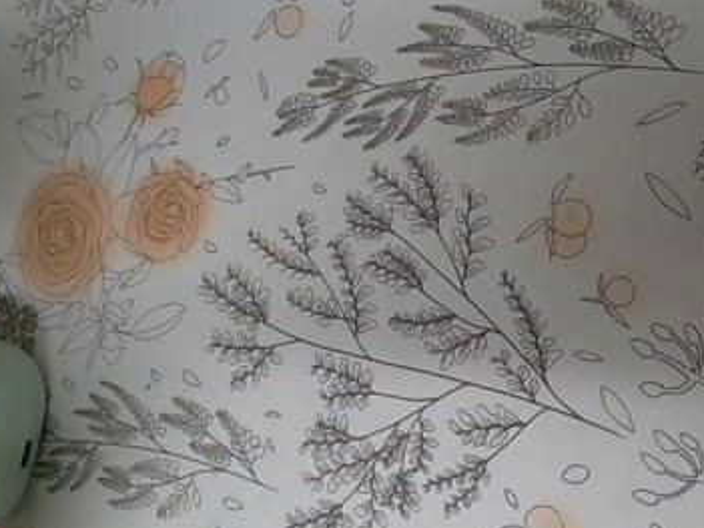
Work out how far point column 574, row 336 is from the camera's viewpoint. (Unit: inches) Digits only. 6.7
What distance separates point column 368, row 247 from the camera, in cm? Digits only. 20.1
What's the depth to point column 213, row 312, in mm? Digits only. 224
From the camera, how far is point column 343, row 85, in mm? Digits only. 212
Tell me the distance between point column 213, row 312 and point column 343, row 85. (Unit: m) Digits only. 0.071
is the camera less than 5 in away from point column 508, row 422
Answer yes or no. no
